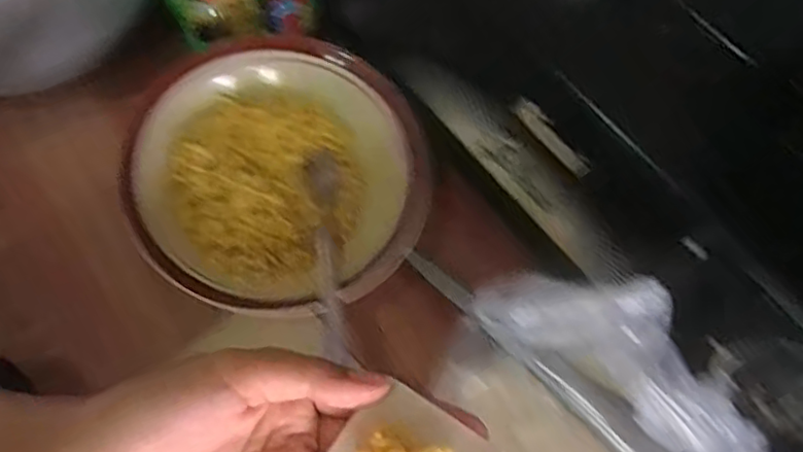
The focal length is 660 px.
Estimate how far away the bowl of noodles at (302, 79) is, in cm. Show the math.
Edges: (118, 176), (433, 174)
Real span ≈ 19.3 cm
Span in the image = √((433 - 118)² + (176 - 174)²) = 315 px
Distance = focal length · real span / span in the image = 660 · 19.3 / 315 = 40.4 cm
